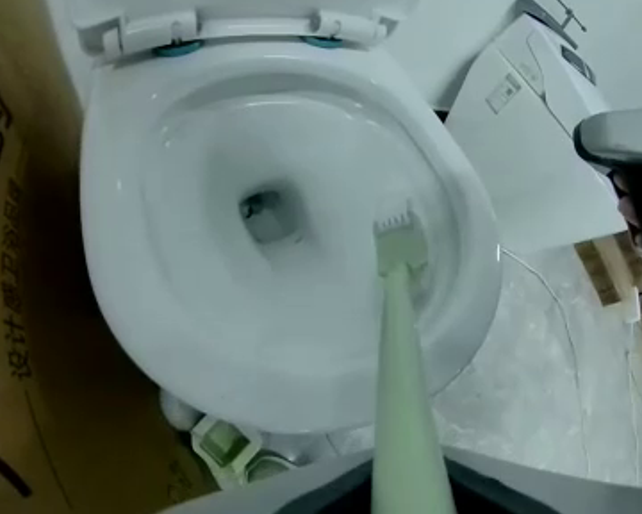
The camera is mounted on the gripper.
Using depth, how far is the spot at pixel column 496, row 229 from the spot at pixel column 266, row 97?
31.1 cm
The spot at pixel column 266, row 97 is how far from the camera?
33.6 cm
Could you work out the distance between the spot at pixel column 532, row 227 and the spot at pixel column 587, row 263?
60.8 cm
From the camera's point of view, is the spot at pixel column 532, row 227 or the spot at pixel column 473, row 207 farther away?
The spot at pixel column 532, row 227
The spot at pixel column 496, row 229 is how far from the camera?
23.1 cm
